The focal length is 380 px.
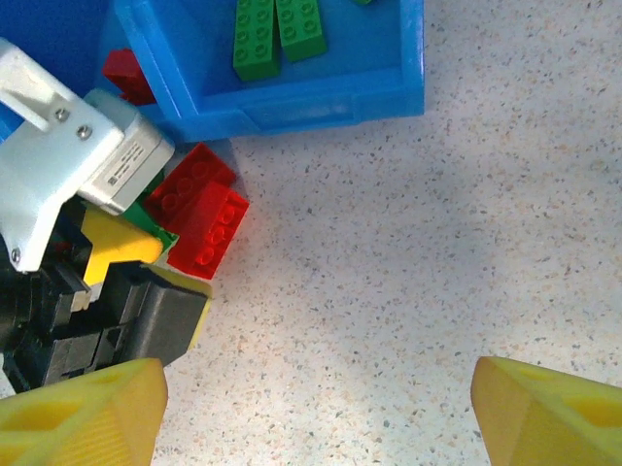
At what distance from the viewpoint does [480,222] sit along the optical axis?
238mm

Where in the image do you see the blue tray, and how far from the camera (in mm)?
(293,111), 241 mm

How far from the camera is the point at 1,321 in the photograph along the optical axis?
0.148 m

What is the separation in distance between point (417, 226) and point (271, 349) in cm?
12.6

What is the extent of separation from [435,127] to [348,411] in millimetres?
194

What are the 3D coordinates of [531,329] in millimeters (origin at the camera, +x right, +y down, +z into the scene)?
(126, 53, 216)

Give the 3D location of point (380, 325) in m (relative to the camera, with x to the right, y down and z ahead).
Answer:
(0.043, 0.056, 0.238)

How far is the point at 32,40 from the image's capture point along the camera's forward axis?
0.297 m

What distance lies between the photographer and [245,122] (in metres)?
0.252

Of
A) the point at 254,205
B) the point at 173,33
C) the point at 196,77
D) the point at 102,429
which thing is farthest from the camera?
the point at 254,205

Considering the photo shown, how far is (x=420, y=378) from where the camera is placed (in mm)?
225

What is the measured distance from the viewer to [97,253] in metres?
0.226

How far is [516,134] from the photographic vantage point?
0.245m

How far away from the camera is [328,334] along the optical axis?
24.6 centimetres

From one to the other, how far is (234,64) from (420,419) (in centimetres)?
27.6

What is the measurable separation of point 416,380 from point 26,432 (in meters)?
0.205

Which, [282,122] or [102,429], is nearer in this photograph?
[102,429]

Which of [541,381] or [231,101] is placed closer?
[541,381]
